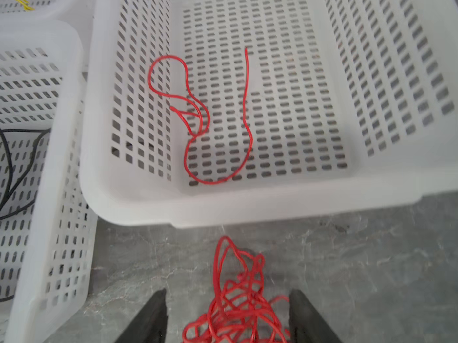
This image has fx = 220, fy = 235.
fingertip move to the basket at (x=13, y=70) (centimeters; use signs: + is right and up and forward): (-20.8, 7.7, 17.7)
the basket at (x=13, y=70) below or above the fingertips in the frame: above
